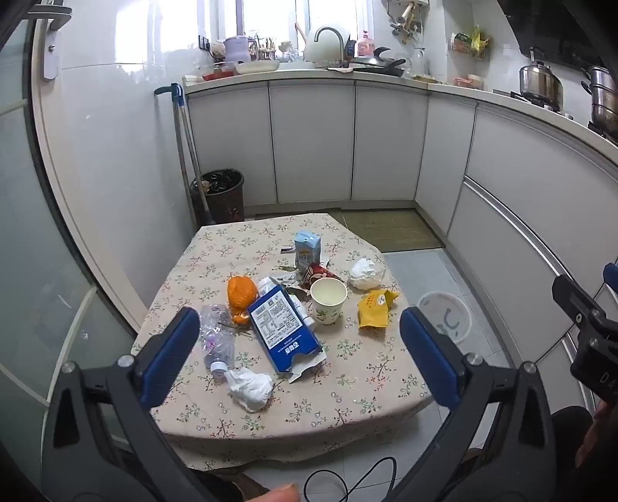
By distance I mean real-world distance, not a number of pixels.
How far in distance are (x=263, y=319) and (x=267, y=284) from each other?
0.311ft

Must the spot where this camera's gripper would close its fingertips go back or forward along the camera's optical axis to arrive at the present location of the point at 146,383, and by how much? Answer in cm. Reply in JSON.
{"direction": "back", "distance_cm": 7.1}

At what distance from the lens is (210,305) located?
0.472 m

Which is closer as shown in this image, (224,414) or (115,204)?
(224,414)

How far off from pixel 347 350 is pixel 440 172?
96.5 cm

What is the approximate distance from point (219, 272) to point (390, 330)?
445 millimetres

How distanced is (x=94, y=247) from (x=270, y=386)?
40.1cm

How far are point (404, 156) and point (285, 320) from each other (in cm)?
108.8

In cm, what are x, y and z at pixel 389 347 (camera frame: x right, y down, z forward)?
(17.9, 20.6, 41.4)

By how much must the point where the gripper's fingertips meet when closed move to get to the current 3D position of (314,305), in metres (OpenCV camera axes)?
(0.031, 0.082, 0.307)

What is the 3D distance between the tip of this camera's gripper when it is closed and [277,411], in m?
0.317

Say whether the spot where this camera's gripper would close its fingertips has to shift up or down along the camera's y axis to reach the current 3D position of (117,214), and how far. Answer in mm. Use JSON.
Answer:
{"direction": "up", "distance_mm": 111}

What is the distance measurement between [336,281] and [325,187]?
2.762ft

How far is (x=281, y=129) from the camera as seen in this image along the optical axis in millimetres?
1023

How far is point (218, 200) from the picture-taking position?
3.145 feet

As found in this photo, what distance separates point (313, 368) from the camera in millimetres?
390

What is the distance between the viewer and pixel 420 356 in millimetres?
81

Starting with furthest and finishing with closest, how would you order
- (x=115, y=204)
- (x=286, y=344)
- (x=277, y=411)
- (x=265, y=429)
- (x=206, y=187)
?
(x=206, y=187) → (x=115, y=204) → (x=286, y=344) → (x=277, y=411) → (x=265, y=429)

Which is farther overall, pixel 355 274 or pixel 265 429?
pixel 355 274

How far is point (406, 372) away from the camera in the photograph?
0.363 m

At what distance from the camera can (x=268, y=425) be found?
0.994 feet

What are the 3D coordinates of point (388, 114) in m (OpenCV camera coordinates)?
(0.437, -0.626, 0.980)

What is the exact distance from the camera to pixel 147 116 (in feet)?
1.956

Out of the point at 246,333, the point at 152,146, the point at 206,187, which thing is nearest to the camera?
the point at 246,333

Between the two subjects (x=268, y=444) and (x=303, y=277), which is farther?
(x=303, y=277)

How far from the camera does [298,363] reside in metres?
0.371

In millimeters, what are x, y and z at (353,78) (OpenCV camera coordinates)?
(247, -744, 871)
